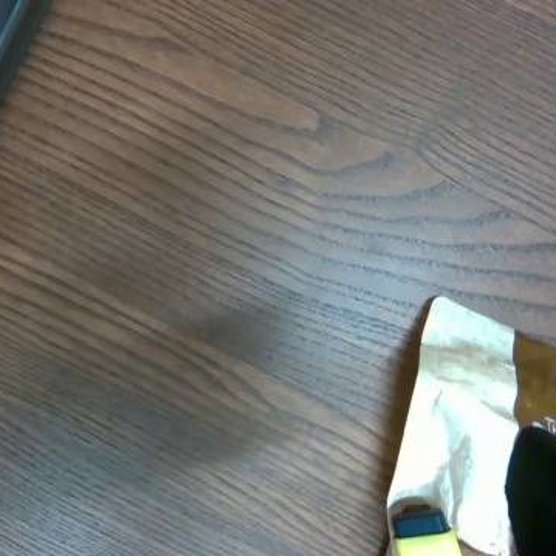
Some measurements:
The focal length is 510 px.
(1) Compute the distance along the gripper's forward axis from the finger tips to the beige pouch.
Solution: 0.112 metres
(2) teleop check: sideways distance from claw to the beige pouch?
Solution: right by 0.128 metres
